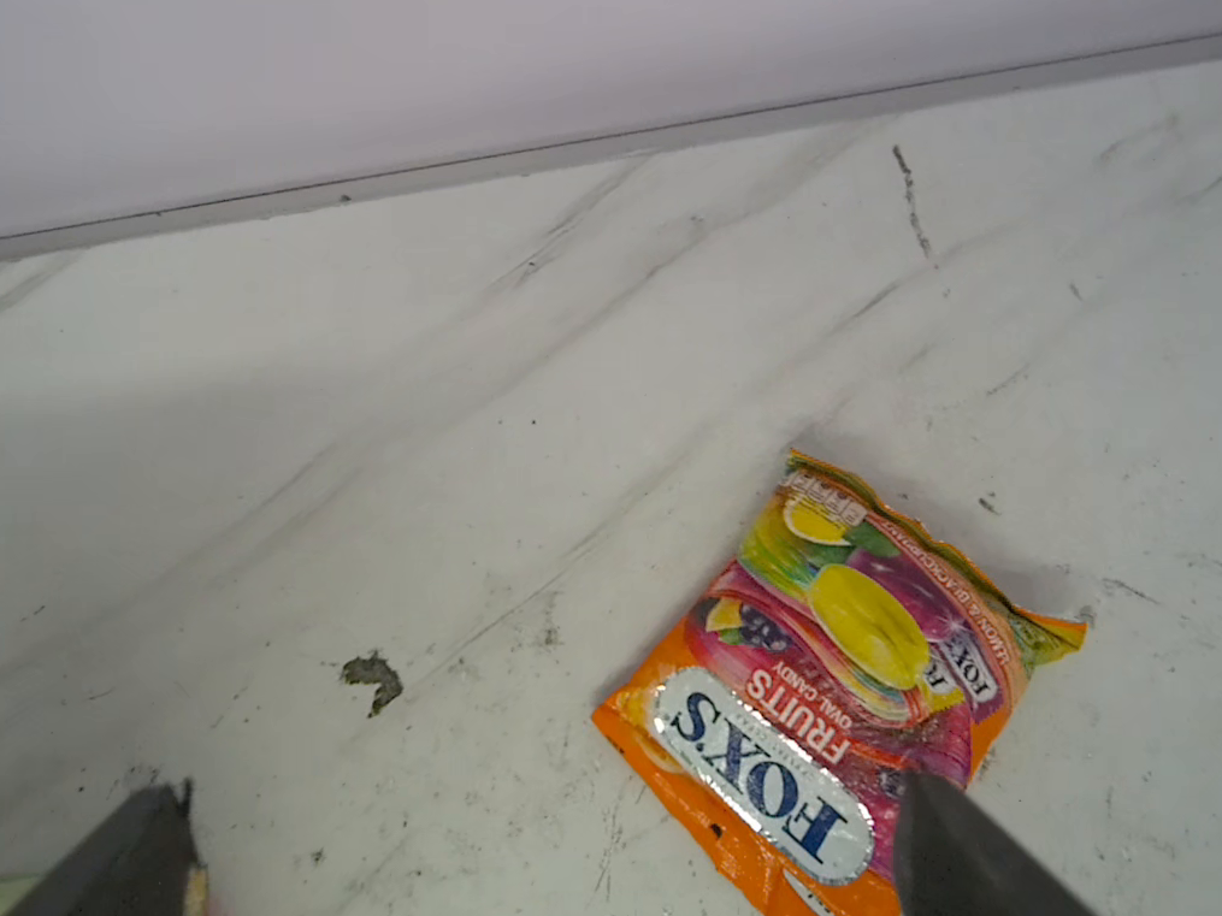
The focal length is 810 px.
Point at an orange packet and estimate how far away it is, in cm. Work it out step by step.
Pixel: (845, 663)
Opposite edges: (717, 870), (932, 539)
Span in the image = sqrt((932 - 717)^2 + (870 - 539)^2) = 395 px
Real span: about 15.7 cm
Depth = focal length * real span / span in the image = 810 * 15.7 / 395 = 32.2 cm
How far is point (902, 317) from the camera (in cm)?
42.6
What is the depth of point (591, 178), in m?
0.500
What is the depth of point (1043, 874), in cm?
7.6
